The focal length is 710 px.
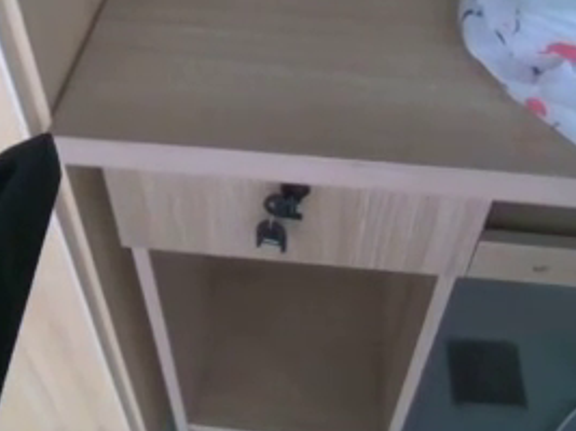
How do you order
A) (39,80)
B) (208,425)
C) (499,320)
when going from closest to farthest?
(39,80), (208,425), (499,320)

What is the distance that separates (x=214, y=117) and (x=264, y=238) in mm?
95

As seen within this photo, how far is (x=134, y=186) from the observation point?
49.0cm

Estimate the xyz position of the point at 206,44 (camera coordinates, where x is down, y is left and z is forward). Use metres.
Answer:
(-0.123, 0.058, 0.506)

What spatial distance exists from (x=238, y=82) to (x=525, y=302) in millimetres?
746

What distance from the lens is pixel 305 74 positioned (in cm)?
49.1

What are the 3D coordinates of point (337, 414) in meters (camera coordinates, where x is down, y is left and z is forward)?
(0.241, -0.061, 0.874)

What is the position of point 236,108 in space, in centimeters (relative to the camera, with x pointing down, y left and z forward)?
(-7.1, 3.3, 46.8)

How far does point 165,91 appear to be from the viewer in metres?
0.476

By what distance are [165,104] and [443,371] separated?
68.7cm

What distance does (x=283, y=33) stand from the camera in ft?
1.691

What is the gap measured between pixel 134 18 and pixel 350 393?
0.554 m

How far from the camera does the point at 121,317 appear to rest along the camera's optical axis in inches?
26.05

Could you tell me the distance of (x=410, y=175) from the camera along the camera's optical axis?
1.468ft

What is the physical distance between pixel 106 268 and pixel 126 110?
0.184 meters

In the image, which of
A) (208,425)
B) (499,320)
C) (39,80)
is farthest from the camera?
(499,320)

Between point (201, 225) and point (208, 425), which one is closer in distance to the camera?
point (201, 225)

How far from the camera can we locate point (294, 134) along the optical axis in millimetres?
457

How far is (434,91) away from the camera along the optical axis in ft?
1.590

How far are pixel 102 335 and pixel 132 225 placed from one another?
16.7 centimetres

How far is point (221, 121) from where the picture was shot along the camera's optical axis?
18.14 inches

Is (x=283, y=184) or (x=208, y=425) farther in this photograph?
(x=208, y=425)

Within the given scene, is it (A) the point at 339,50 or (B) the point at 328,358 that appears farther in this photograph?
(B) the point at 328,358
